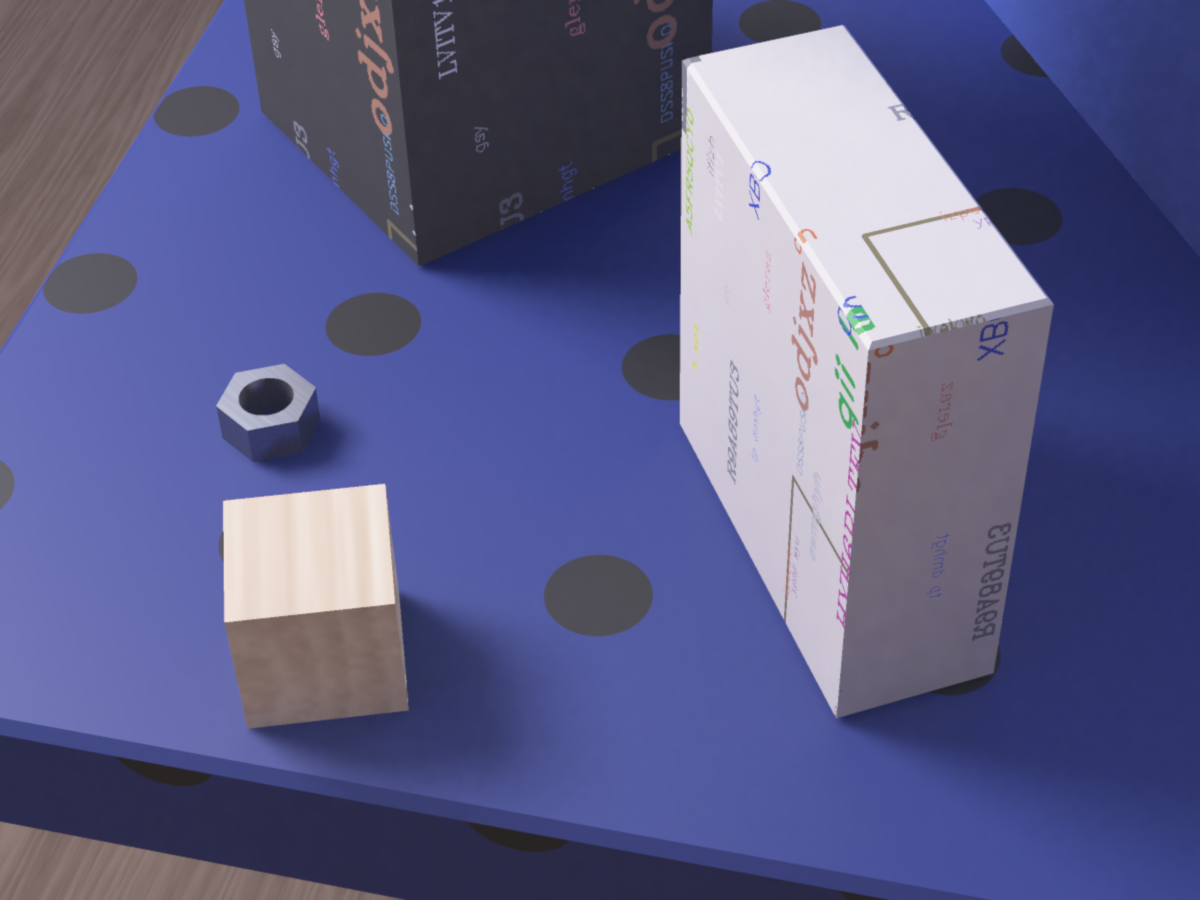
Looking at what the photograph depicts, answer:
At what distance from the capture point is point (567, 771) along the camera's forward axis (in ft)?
1.16

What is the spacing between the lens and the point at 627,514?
15.52 inches

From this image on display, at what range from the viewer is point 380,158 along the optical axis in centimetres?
43.6

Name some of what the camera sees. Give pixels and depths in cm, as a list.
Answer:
- box (853, 364): 31.0 cm

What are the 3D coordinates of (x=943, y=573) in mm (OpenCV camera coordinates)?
(53, 19, 342)

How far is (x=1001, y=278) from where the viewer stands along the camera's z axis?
312mm

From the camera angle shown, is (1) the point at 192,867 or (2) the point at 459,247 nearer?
(2) the point at 459,247

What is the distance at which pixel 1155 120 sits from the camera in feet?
1.46

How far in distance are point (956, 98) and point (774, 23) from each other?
0.160 ft

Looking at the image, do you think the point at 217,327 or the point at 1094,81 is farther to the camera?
the point at 1094,81

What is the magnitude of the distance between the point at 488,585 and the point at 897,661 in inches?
2.91

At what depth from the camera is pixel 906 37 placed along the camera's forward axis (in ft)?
1.64

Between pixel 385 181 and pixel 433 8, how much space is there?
45mm

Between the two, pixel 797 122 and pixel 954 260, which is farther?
pixel 797 122

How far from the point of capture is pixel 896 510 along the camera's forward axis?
0.33 metres

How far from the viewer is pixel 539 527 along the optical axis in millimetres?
392

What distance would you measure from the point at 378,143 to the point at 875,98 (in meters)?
0.12

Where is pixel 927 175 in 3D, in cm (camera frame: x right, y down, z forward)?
(4.9, -4.1, 32.9)
